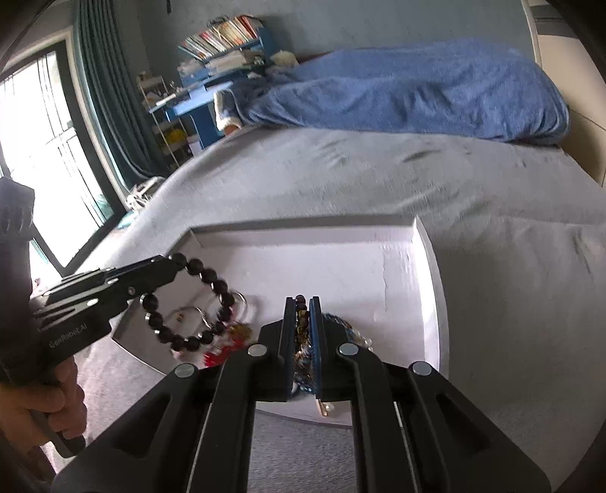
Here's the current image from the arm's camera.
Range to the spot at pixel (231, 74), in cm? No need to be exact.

The camera is 94 cm from the spot at pixel (231, 74).

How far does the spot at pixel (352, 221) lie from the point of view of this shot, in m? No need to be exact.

Close to 0.23 m.

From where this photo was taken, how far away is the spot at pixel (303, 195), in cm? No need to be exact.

The depth is 37 cm.

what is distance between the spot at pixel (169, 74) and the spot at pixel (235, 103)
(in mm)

About 1427 mm, straight-line.

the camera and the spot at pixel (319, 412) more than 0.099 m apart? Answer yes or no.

yes

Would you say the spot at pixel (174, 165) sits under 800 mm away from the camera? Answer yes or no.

no

